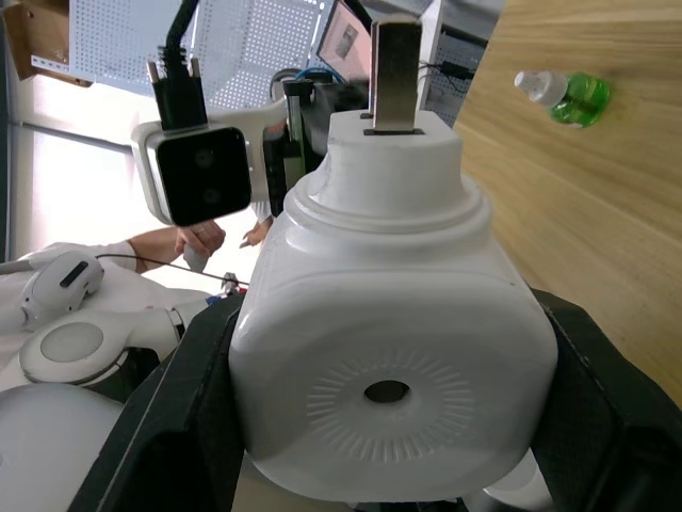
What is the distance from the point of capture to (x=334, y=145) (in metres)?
0.068

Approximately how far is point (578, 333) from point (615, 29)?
42.5cm

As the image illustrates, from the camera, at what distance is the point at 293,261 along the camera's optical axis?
71mm

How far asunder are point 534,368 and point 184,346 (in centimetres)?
6.0

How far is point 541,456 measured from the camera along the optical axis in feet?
0.259

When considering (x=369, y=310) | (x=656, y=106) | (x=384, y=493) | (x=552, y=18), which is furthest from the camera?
(x=552, y=18)

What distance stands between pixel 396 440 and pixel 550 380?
30 millimetres

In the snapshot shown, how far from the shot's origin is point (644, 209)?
31.3 centimetres

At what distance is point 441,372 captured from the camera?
7.1 centimetres

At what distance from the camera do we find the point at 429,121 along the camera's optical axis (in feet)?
0.252

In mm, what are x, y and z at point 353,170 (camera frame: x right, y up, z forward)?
(2, 13, 67)

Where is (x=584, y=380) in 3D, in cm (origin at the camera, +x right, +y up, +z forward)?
(3.8, -2.0, 6.4)

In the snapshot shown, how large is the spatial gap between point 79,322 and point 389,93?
338 millimetres

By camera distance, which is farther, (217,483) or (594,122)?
(594,122)

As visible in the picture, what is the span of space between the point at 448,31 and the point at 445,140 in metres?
0.997

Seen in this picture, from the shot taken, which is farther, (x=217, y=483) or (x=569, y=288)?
(x=569, y=288)

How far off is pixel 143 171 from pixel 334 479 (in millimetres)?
161

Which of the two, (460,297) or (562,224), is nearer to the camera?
(460,297)

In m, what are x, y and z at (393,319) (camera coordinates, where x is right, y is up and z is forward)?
(0.008, -0.010, 0.064)

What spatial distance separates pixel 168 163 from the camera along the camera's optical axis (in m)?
0.177

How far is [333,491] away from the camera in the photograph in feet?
0.279

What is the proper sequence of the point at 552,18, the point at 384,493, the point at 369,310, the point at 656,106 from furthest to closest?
the point at 552,18, the point at 656,106, the point at 384,493, the point at 369,310

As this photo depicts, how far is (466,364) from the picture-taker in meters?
0.069
